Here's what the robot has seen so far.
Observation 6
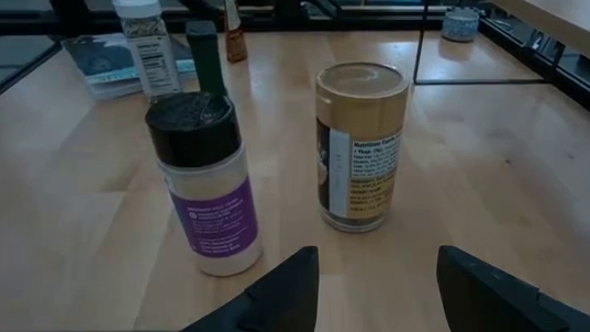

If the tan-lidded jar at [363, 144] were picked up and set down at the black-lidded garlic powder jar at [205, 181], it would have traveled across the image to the left.
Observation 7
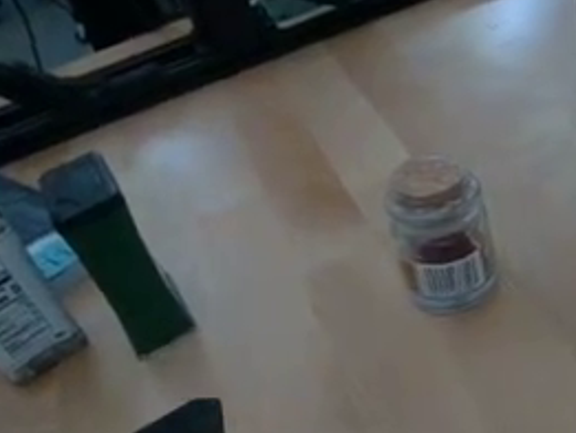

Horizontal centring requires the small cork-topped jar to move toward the left.
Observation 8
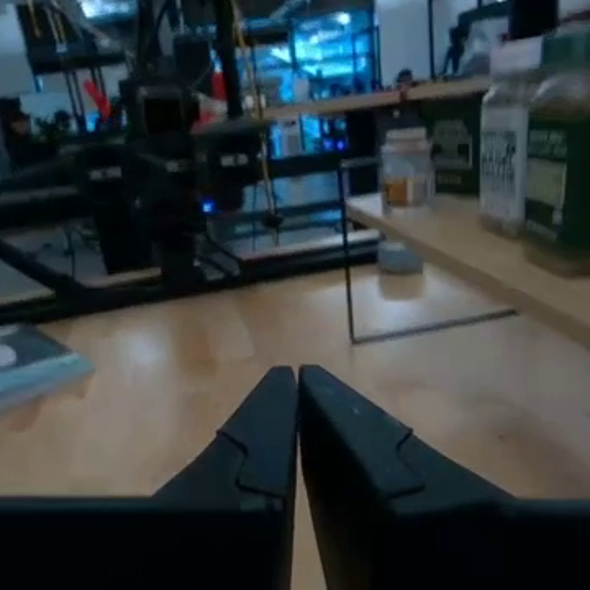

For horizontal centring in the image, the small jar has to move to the left.
